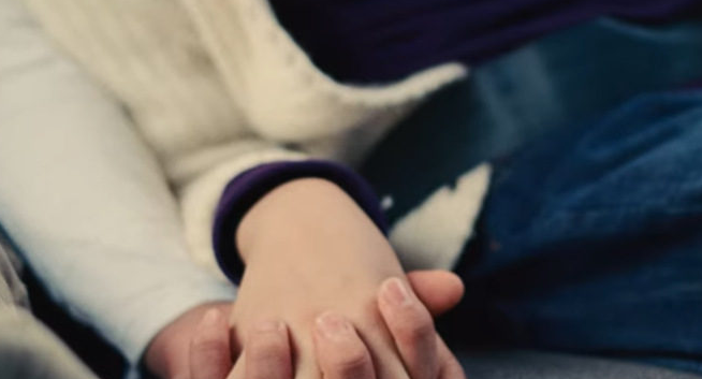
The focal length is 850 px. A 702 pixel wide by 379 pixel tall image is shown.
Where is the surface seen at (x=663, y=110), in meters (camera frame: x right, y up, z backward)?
(0.21, 0.05, -0.56)

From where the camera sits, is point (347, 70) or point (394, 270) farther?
point (347, 70)

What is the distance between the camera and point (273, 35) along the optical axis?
0.52 metres

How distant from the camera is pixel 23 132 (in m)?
0.56

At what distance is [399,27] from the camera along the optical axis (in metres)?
0.59

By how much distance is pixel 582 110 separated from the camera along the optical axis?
0.58m

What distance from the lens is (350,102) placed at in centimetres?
54

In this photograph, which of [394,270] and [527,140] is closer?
[394,270]

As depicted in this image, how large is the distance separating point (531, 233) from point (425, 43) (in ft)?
0.50

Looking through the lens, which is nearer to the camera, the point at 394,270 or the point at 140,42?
the point at 394,270

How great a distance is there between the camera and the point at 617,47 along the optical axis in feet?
1.91

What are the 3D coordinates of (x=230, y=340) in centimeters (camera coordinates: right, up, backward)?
(-6, -7, -41)

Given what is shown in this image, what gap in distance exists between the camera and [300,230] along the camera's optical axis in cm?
43

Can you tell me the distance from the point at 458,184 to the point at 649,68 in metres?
0.16

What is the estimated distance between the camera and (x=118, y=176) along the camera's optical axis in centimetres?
54

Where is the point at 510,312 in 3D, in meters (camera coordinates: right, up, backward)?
(0.10, -0.08, -0.55)

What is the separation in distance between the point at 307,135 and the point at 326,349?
0.77 feet

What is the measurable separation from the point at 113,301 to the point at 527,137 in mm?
285

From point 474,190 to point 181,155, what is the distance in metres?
0.20

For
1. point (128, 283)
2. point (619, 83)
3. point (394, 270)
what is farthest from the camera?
point (619, 83)

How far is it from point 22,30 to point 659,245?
0.45 metres

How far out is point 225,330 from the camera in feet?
1.31

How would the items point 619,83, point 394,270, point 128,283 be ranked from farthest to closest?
point 619,83
point 128,283
point 394,270
